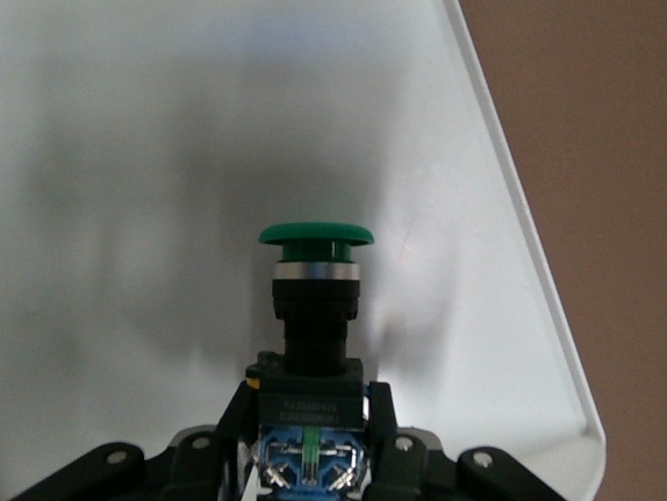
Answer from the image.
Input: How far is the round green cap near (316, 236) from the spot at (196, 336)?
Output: 3.5 in
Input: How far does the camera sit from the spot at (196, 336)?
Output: 7.9 in
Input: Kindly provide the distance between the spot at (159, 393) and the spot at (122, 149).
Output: 4.3 in
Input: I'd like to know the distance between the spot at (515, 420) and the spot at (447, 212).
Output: 4.2 in
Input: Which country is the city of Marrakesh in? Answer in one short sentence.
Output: Marrakesh is in Morocco.
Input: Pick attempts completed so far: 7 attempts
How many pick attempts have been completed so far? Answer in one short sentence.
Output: So far, 7 pick attempts have been completed.
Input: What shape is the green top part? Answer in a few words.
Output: Round, like a mushroom head
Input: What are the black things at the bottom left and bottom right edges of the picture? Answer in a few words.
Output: The gripper's fingers
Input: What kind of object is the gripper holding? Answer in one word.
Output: Button
